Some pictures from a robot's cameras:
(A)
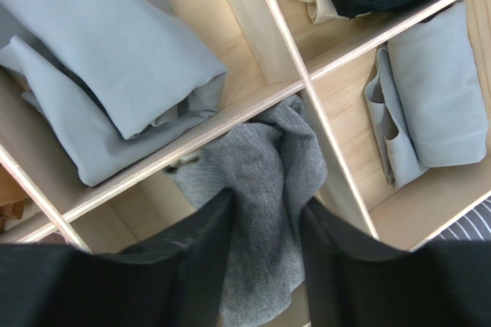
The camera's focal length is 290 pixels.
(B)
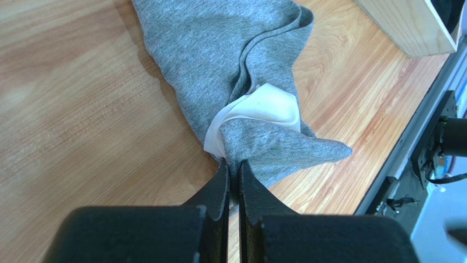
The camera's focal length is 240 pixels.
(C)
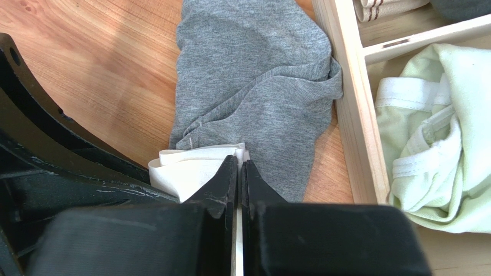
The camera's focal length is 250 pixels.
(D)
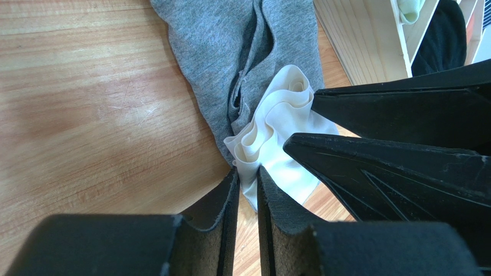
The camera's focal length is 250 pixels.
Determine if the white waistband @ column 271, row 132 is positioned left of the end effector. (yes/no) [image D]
no
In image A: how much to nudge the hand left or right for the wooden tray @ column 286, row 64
The side offset from the fingertips to the wooden tray @ column 286, row 64 works out to 1.1 centimeters to the right.
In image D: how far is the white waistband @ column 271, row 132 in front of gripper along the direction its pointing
The forward offset of the white waistband @ column 271, row 132 from the gripper's fingertips along the gripper's pointing direction is 1.0 centimeters.
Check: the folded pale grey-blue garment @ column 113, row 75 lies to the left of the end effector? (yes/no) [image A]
yes
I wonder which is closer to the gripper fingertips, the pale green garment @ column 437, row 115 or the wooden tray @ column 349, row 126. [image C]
Between the pale green garment @ column 437, row 115 and the wooden tray @ column 349, row 126, the closer to the fingers is the wooden tray.
